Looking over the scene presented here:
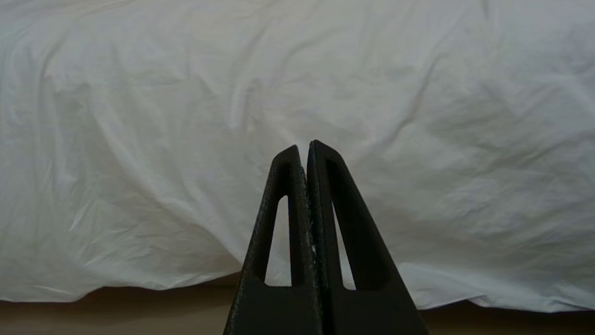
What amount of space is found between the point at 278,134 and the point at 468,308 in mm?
570

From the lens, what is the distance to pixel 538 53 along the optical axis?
1.758 feet

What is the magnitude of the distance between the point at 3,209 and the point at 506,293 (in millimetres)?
773

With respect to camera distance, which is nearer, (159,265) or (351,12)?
(351,12)

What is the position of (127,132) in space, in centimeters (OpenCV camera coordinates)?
(-23.8, -4.9, 57.9)

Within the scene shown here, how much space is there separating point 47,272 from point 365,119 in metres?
0.566

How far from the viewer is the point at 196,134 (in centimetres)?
56.9

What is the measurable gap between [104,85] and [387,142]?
0.394m

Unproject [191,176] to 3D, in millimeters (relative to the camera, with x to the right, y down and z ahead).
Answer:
(-147, 13, 576)

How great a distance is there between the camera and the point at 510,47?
1.775ft

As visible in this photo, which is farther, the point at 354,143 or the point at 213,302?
the point at 213,302

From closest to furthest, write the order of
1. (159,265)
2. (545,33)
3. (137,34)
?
(545,33) < (137,34) < (159,265)

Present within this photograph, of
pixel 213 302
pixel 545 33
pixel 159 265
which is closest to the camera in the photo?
pixel 545 33

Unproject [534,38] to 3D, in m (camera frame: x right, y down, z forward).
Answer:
(0.288, -0.157, 0.539)

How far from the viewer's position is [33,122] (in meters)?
0.595

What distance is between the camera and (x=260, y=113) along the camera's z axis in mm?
562

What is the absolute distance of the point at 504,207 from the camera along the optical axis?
0.584m

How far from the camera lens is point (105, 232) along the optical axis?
65.8 cm

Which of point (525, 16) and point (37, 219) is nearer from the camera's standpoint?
point (525, 16)

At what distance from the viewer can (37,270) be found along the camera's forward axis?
2.204 ft

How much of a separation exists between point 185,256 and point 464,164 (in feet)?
1.424

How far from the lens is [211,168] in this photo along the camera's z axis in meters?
0.574

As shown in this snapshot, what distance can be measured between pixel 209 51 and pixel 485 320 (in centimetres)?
71.4
